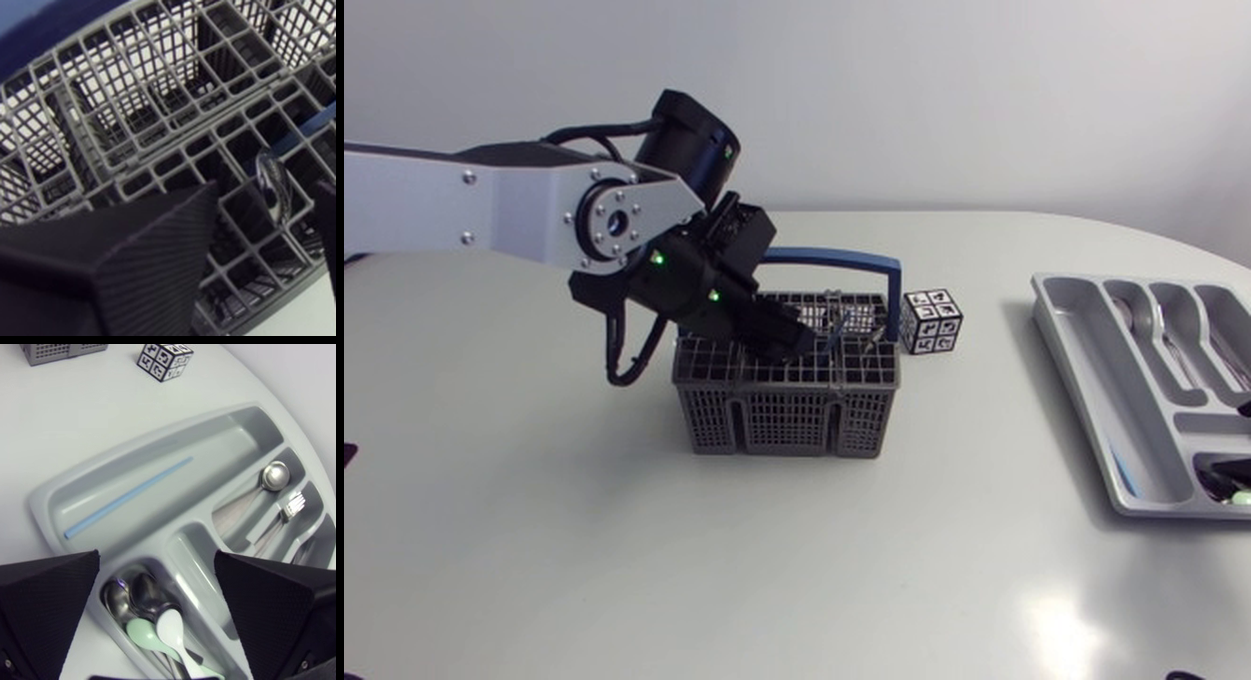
Can you measure the spot at pixel (95,187) to the spot at pixel (236,317)? (in inches) Reply in plain English.
Answer:
It comes to 2.8 in.
Can you measure the spot at pixel (133,171) to the spot at pixel (94,152)? (in inches) Reply in plain English.
Answer:
It comes to 0.8 in.
Can you measure the spot at pixel (254,77) to the spot at pixel (322,286)? (in inches) Reply in plain English.
Answer:
It comes to 6.5 in.
Guess how far the spot at pixel (322,286) is from the lens. (in inches) Reply in plain English.
Answer:
9.0 in, roughly.
